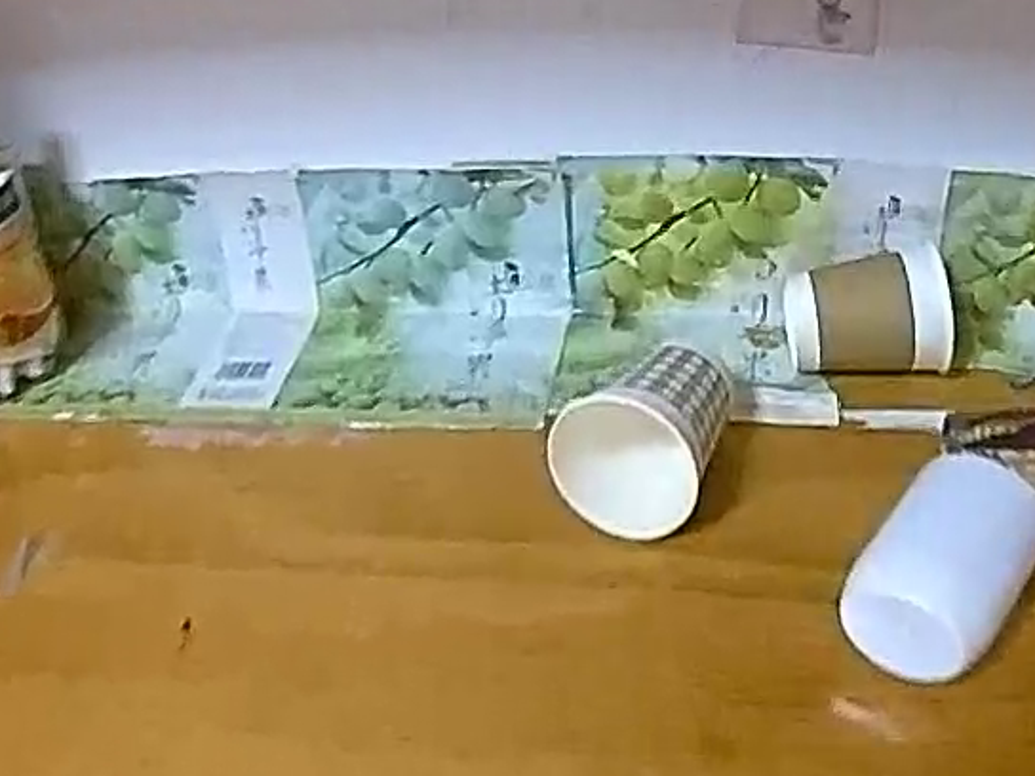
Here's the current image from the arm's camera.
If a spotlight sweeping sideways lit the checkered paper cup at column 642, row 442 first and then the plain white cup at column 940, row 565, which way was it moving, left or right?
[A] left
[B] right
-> [B] right
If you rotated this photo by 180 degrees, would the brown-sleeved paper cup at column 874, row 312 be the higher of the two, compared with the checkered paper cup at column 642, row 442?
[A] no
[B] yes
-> [A] no
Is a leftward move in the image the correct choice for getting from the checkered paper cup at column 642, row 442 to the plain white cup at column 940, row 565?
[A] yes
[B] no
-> [B] no
